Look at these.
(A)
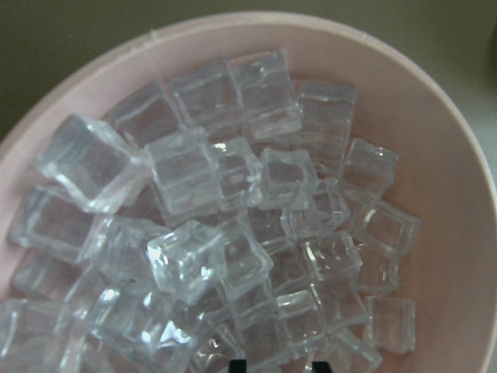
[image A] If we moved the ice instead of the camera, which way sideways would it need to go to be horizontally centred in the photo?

right

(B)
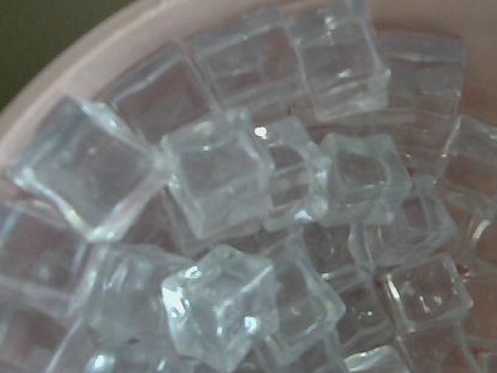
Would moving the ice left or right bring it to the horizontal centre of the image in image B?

right

